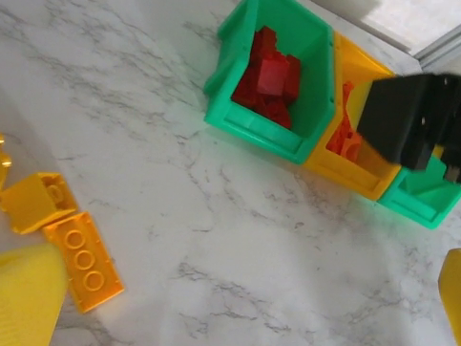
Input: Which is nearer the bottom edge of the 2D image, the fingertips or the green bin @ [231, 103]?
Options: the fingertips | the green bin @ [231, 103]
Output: the fingertips
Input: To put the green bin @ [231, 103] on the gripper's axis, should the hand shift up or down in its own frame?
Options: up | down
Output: down
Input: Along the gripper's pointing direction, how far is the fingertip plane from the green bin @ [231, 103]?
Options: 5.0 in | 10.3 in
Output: 10.3 in
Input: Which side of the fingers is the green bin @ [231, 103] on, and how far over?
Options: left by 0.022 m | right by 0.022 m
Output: left by 0.022 m
